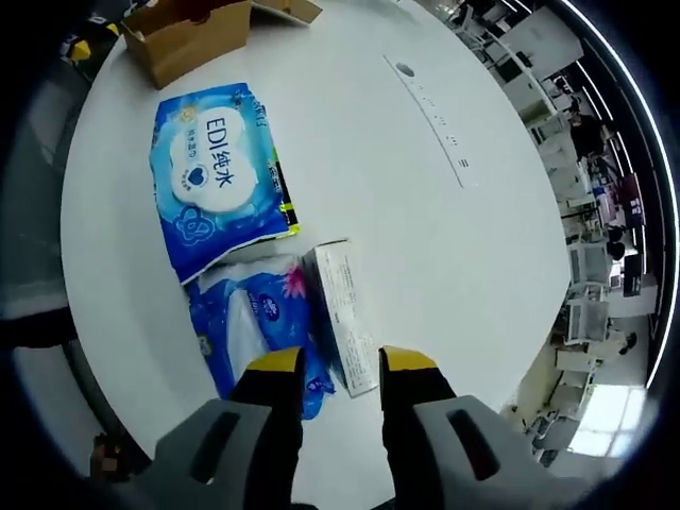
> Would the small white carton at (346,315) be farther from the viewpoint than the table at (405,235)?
No
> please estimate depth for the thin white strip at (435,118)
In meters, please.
0.302 meters from the camera.
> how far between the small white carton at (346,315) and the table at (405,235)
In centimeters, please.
roughly 13.4 centimeters
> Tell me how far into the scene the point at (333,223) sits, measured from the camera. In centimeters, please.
Somewhere near 22.1 centimeters.
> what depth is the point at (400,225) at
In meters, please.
Around 0.246 meters.
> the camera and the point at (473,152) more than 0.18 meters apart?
Yes
